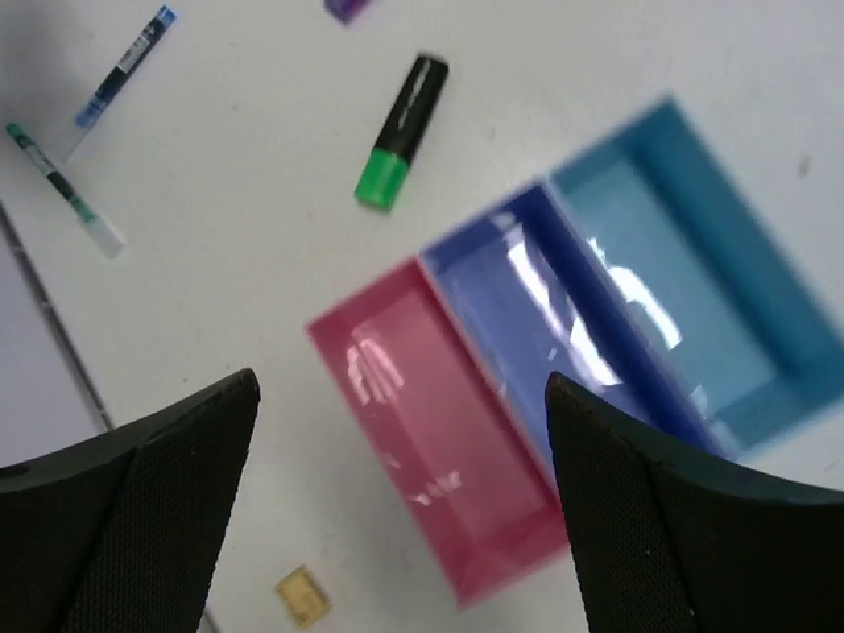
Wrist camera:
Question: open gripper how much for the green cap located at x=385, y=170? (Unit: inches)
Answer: approximately 1.0 inches

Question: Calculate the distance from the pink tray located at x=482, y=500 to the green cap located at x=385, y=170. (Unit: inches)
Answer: approximately 8.6 inches

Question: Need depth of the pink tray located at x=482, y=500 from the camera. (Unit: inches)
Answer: approximately 12.8 inches

